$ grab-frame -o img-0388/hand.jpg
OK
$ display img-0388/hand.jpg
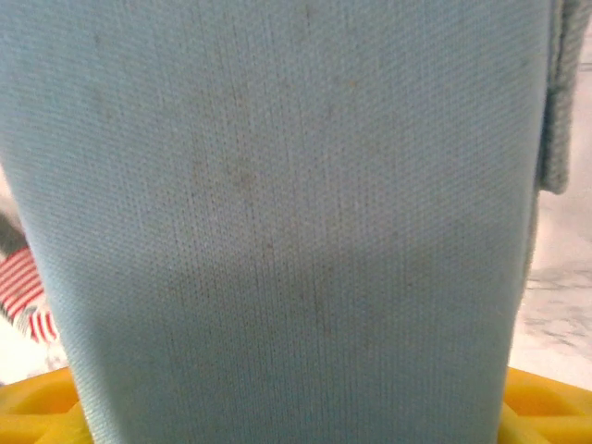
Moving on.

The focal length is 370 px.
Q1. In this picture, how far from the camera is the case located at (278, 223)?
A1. ~0.055 m

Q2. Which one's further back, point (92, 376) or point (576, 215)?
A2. Point (576, 215)

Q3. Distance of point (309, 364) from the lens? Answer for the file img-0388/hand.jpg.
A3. ~0.060 m

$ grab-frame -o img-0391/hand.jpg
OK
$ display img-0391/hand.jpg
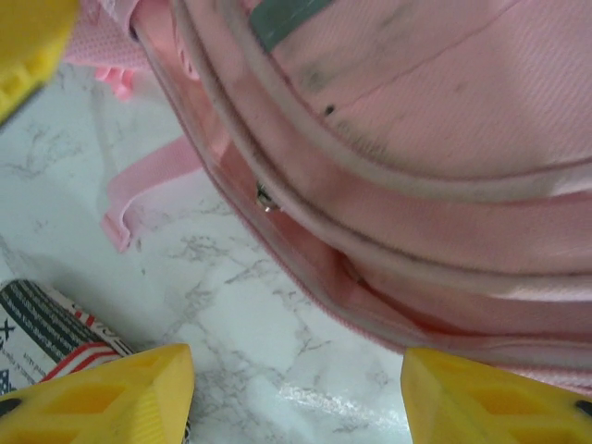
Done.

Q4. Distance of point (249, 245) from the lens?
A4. ~0.187 m

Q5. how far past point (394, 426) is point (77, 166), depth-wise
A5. ~0.078 m

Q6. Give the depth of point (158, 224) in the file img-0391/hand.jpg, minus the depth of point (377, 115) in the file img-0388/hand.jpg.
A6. 0.159 m

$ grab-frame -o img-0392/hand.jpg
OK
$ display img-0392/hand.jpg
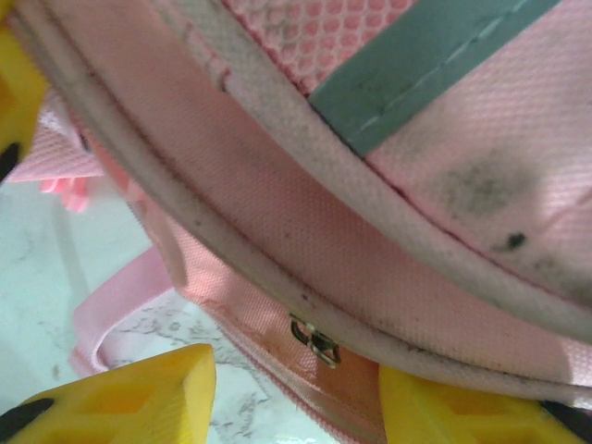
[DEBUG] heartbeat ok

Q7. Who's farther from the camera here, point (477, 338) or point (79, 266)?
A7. Point (79, 266)

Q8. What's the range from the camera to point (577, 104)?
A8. ~0.051 m

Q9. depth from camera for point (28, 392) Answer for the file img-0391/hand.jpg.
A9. ~0.067 m

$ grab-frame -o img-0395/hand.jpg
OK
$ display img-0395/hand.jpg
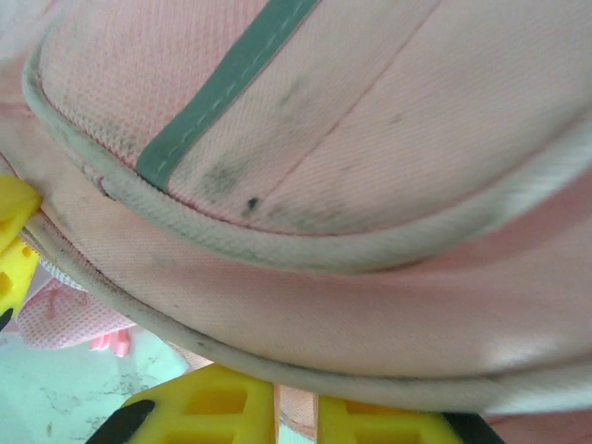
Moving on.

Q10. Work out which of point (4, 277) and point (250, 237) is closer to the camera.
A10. Point (250, 237)

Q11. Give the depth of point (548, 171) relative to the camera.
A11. ~0.062 m

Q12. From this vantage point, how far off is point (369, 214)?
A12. ~0.068 m

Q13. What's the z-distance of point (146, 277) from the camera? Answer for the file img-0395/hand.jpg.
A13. ~0.088 m

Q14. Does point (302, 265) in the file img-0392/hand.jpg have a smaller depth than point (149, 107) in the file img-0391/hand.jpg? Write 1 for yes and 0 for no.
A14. 1

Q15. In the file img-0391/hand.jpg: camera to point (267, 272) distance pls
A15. ~0.183 m

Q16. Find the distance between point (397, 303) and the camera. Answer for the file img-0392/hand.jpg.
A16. ~0.063 m

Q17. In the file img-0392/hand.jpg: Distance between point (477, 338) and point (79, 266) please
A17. ~0.188 m

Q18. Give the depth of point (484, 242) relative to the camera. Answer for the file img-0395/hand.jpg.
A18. ~0.065 m

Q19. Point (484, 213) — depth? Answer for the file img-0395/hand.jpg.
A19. ~0.063 m

